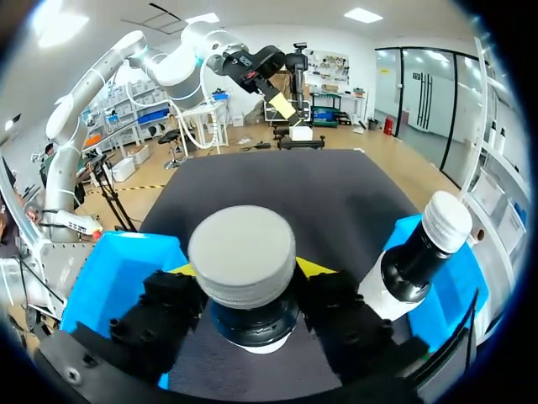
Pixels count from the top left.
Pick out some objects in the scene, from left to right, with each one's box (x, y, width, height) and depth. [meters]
- white storage bin: [112, 157, 23, 25], 2.112 m
- white storage bin: [129, 145, 21, 21], 2.466 m
- white box: [142, 94, 13, 11], 3.143 m
- white box: [153, 91, 13, 11], 3.134 m
- black stool: [158, 130, 23, 39], 2.169 m
- white box: [232, 115, 12, 12], 3.683 m
- black tripod: [273, 42, 52, 108], 1.798 m
- white box: [289, 126, 24, 15], 2.286 m
- red fire extinguisher: [383, 117, 10, 19], 3.098 m

